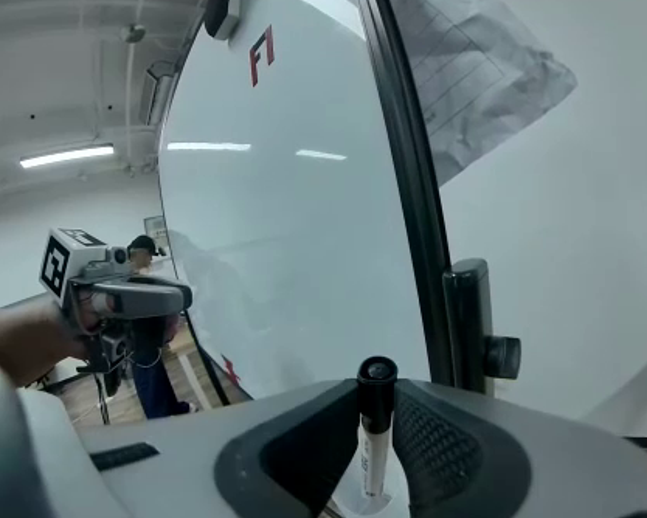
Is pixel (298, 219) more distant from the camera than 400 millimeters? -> no
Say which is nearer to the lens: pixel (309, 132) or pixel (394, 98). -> pixel (394, 98)
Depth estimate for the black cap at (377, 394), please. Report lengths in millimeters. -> approx. 94 millimeters
